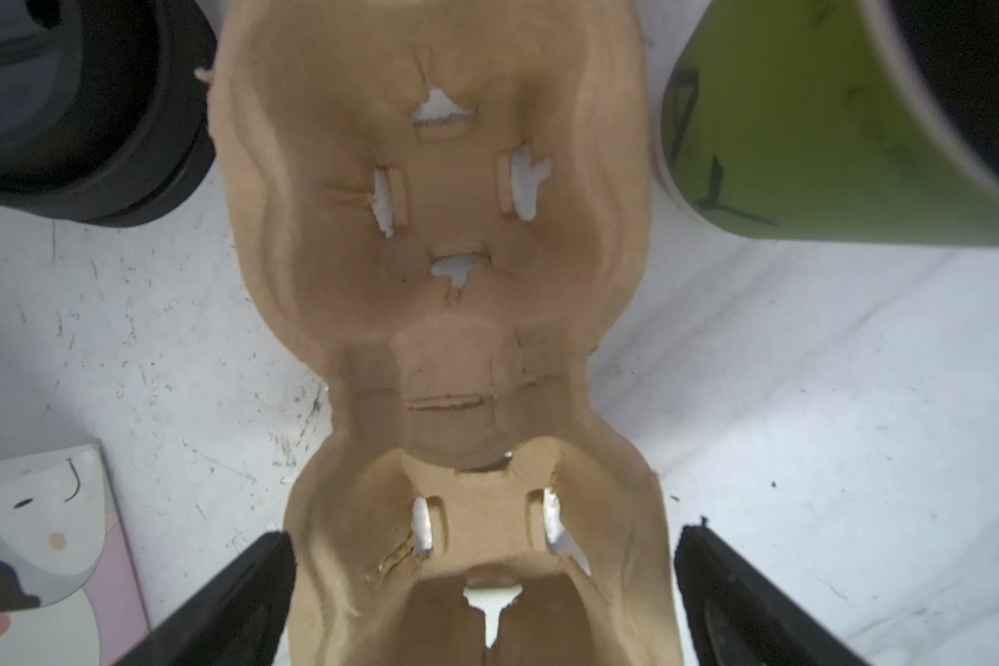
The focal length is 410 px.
The brown moulded-pulp two-cup carrier near x=424, y=100 is positioned to the gripper's left.
The arm's lateral step to align the jaws with the green cup near x=835, y=130 is 4.9 cm to the right.
Along the gripper's pointing direction, the brown moulded-pulp two-cup carrier near x=424, y=100 lies ahead of the fingertips by 7.4 cm.
